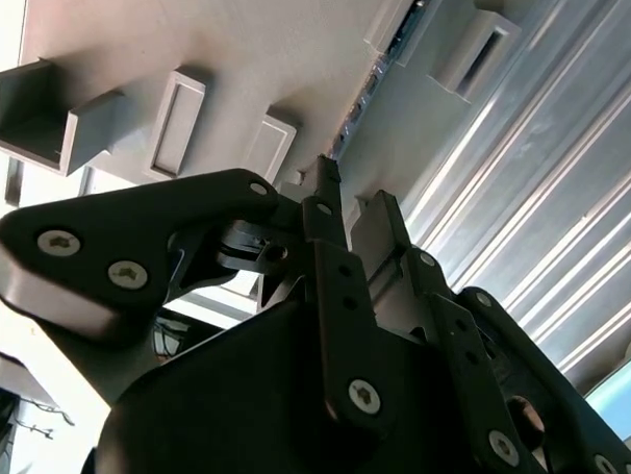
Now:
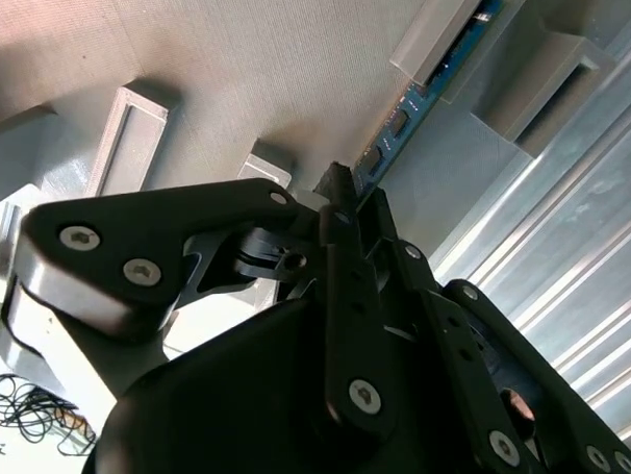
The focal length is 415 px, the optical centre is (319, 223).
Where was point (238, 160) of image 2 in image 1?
[257, 121]
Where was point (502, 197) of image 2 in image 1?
[461, 141]
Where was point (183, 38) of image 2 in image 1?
[213, 32]
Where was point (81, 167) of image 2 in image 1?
[143, 134]
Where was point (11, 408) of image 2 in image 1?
hidden
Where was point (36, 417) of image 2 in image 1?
hidden
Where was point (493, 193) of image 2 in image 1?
[453, 138]
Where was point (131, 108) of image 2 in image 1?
[179, 86]
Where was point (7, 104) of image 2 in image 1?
[87, 90]
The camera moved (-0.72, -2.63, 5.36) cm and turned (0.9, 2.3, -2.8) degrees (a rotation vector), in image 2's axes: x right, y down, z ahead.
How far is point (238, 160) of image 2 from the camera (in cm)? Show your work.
Same point in image 1: (257, 121)
Lens distortion: small
Without the rotation = (257, 121) rotated by (-0.9, -2.3, 2.8) degrees = (245, 124)
Shift in y = 124 − 160 = -36 px
Pixels from centre = 124 − 223 = -99 px
Depth = (focal length × move down − pixels from centre × move ahead) ÷ shift = (415 × (-2.63) − (-99) × 5.36) ÷ (-36) = (-1091.45 − (-530.64)) ÷ (-36) = -560.81 ÷ (-36) = 15.6 cm
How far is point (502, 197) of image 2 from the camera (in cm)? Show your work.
Same point in image 1: (461, 141)
Lens distortion: small
Without the rotation = (461, 141) rotated by (-0.9, -2.3, 2.8) degrees = (446, 155)
Shift in x = 446 − 502 = -56 px
Pixels from centre = 446 − 319 = 127 px
Depth = (focal length × move right − pixels from centre × move ahead) ÷ shift = (415 × (-0.72) − 127 × 5.36) ÷ (-56) = (-298.8 − 680.72) ÷ (-56) = -979.52 ÷ (-56) = 17.5 cm
